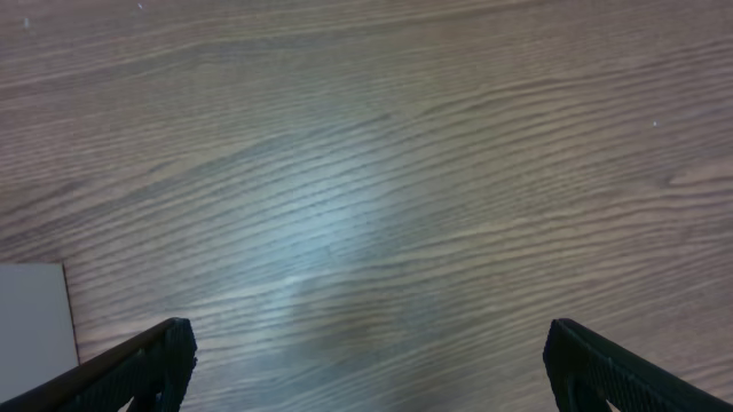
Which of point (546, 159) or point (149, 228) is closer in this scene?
point (149, 228)

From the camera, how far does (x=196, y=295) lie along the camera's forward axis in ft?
0.97

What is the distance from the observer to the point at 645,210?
34.0cm

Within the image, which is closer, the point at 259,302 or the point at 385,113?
the point at 259,302

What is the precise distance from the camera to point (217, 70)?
0.33 metres

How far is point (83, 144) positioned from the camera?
30.7 cm

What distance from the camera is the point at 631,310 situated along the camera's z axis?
32.4 cm

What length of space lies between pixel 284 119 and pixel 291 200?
0.238 ft

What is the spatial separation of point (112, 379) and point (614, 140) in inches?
16.17

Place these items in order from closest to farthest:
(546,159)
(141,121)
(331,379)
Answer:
(331,379) < (141,121) < (546,159)

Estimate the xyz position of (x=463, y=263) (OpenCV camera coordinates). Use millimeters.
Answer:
(86, 51, 317)

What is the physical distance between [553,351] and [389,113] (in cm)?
27.2

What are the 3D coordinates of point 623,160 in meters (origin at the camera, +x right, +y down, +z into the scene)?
(0.245, -0.041, 0.347)

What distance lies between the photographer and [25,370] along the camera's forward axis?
22.9 cm

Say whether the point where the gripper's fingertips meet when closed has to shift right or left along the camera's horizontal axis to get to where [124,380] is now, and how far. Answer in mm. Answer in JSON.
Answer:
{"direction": "left", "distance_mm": 46}

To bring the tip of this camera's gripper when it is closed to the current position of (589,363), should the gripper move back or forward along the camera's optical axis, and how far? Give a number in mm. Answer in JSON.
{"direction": "back", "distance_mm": 19}

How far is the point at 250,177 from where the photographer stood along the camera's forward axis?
0.31m

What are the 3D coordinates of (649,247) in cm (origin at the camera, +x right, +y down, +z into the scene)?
(26.1, 3.9, 33.5)

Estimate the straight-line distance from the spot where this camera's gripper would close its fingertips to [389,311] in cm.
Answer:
21.9

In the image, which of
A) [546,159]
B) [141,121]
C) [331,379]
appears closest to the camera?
[331,379]

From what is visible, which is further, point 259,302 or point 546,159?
point 546,159

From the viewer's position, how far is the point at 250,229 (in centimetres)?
30.7

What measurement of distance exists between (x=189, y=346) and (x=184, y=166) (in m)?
0.25

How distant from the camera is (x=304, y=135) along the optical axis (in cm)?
32.4

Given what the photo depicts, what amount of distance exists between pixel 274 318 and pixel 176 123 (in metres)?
0.18

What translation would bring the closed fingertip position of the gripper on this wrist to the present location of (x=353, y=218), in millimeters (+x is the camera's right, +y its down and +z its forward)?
(-8, -23, 221)
